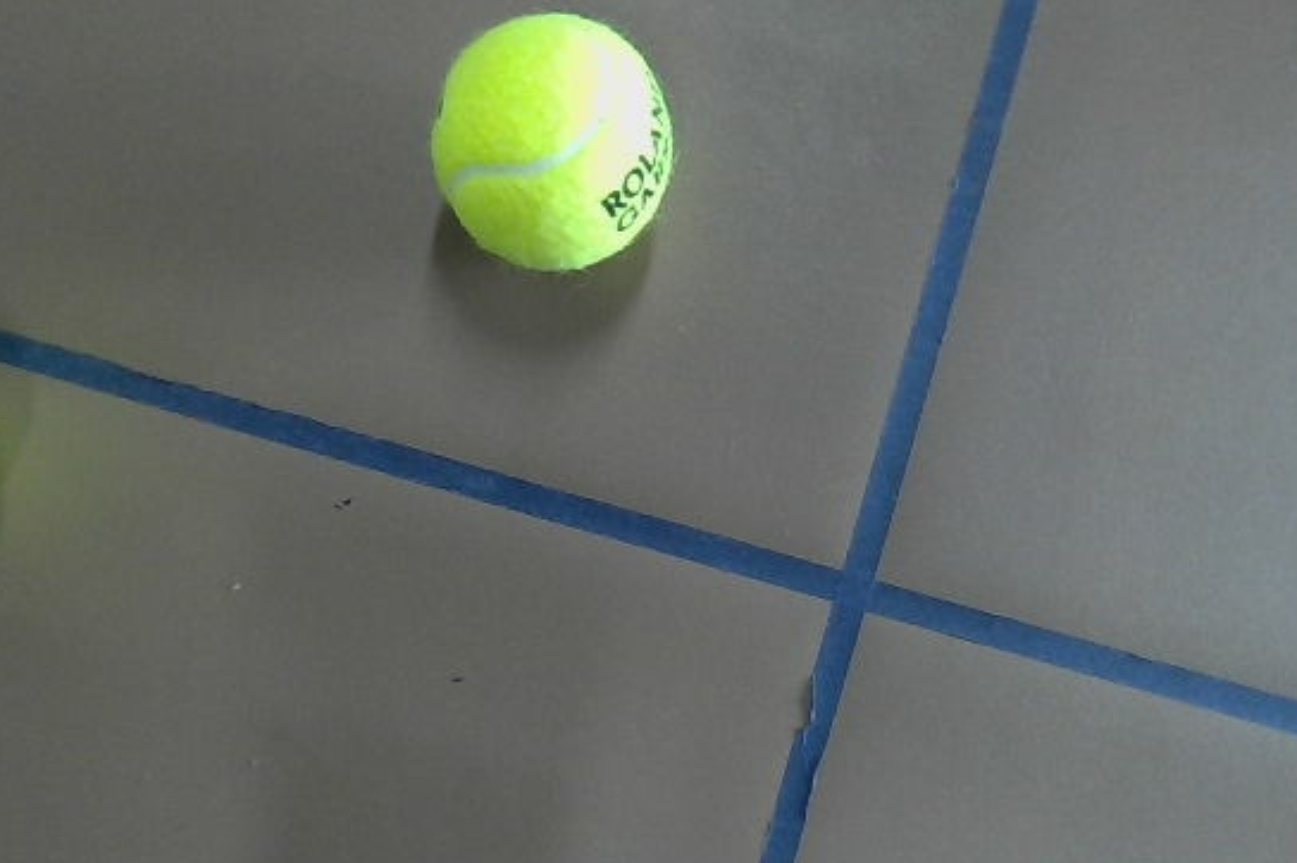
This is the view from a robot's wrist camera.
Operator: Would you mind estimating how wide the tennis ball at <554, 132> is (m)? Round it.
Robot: 0.06 m
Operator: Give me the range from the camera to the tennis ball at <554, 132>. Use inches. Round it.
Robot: 11 in
